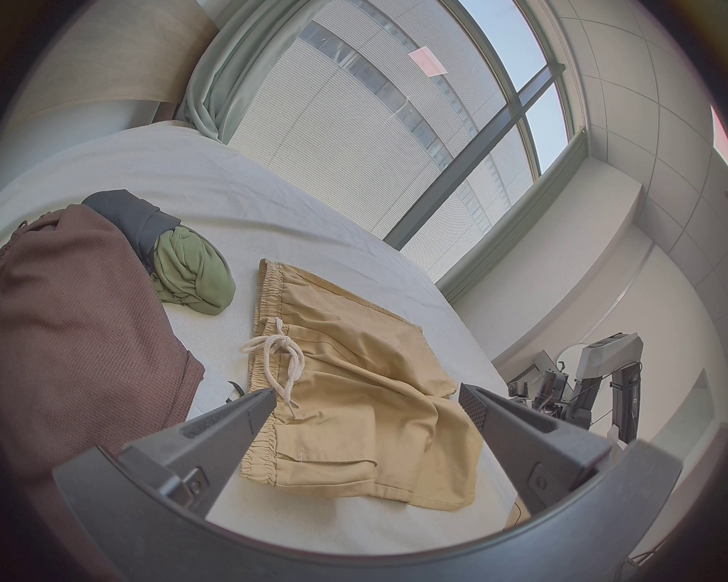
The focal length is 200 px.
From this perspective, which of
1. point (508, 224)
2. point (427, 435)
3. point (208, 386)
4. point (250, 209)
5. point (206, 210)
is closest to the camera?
point (208, 386)

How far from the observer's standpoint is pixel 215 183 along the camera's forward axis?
397 millimetres

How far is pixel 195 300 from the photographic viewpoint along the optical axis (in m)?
0.189

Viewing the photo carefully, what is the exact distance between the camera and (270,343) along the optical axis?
0.197m

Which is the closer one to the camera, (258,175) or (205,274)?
(205,274)

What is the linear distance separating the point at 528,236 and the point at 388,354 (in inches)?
90.16

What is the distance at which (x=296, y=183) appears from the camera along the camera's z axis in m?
1.056

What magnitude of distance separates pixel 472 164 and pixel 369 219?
88.6cm

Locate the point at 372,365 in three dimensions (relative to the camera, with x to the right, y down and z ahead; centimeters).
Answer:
(1.5, 11.3, 28.8)

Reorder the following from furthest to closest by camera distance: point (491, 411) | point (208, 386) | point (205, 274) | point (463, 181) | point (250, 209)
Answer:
point (463, 181) → point (250, 209) → point (205, 274) → point (208, 386) → point (491, 411)

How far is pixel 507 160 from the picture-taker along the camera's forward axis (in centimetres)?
123.0

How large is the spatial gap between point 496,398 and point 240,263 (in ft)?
1.179

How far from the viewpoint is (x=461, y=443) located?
0.806 feet

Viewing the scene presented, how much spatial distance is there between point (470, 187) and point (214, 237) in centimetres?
170.2

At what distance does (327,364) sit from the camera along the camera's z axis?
9.37 inches

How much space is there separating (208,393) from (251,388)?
44 millimetres

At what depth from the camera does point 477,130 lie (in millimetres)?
1110

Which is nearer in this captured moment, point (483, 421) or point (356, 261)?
point (483, 421)

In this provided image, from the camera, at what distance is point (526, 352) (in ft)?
5.929

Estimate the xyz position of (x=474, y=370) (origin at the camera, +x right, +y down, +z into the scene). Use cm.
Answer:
(44.5, 31.9, 68.3)

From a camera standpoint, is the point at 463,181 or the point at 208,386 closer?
the point at 208,386

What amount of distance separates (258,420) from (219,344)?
173 millimetres

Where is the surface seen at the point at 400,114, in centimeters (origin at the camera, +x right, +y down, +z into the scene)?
(23.6, -109.2, 94.4)
